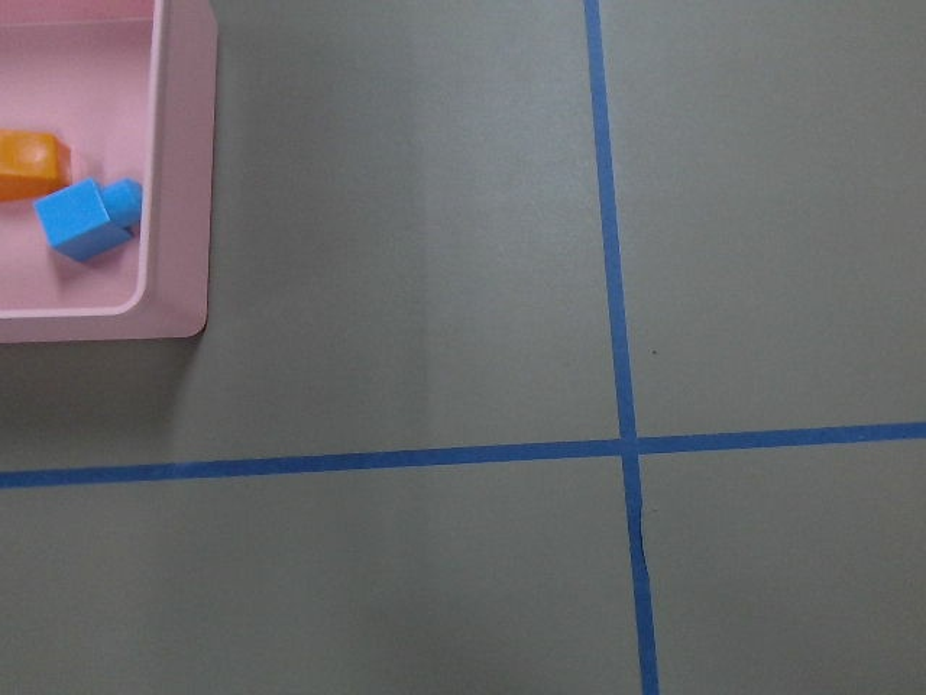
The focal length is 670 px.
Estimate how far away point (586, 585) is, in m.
0.388
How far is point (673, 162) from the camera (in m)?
0.433
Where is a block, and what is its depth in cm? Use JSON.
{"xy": [88, 217], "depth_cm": 39.3}
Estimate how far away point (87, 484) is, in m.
0.400
